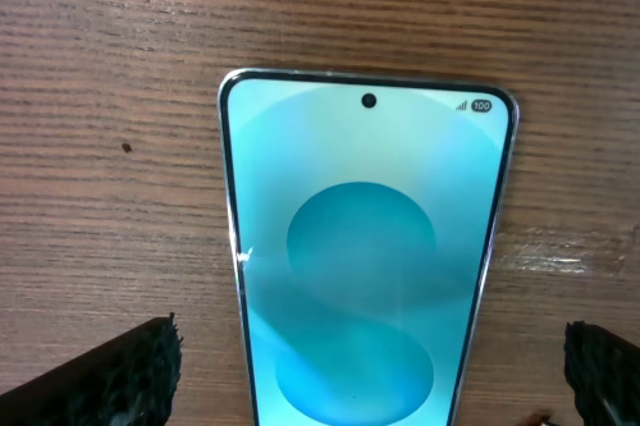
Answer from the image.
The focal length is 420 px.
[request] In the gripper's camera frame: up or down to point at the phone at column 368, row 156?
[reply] up
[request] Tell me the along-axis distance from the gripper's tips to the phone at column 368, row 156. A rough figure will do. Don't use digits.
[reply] twenty-six millimetres
